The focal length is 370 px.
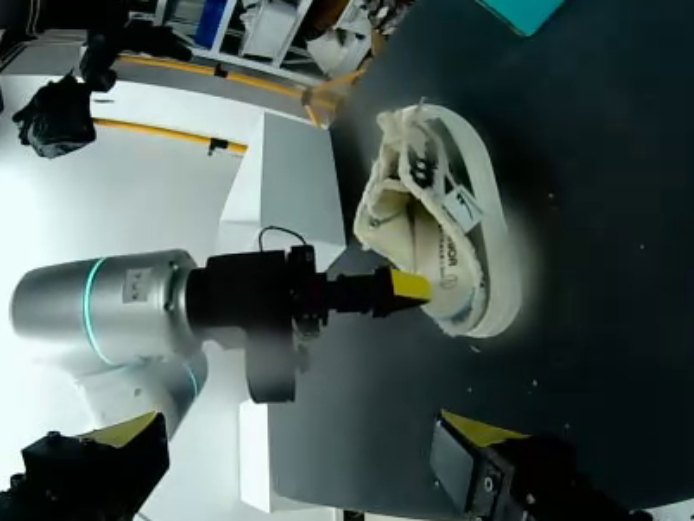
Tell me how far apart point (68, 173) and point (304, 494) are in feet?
6.46

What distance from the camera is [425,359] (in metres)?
0.36

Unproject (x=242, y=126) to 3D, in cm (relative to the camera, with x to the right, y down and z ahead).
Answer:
(-66.1, -89.2, 222.2)

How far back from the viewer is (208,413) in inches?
56.08

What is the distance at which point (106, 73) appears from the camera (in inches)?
59.13

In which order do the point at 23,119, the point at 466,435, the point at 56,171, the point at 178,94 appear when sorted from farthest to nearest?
the point at 178,94, the point at 56,171, the point at 23,119, the point at 466,435

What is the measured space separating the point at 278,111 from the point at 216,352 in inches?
61.59

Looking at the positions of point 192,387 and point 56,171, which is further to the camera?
point 56,171

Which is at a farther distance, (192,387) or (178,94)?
(178,94)

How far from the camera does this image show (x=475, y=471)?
7.5 cm

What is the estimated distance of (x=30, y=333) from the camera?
0.23 m

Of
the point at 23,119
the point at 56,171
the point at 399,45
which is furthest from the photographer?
the point at 56,171

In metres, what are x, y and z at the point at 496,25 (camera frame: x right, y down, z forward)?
(0.176, -0.267, 0.325)

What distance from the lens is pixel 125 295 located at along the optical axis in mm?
239

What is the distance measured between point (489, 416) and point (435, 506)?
4.44 inches

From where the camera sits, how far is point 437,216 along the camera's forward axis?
0.871ft

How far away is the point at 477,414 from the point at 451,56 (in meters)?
0.41

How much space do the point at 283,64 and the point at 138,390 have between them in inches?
103.31

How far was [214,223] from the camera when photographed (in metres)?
1.82

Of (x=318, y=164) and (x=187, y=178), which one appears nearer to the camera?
(x=318, y=164)

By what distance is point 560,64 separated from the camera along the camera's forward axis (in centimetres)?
25.3

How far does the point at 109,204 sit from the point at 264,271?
177.0 centimetres

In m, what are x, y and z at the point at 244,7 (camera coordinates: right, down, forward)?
(-0.576, -1.605, 1.821)
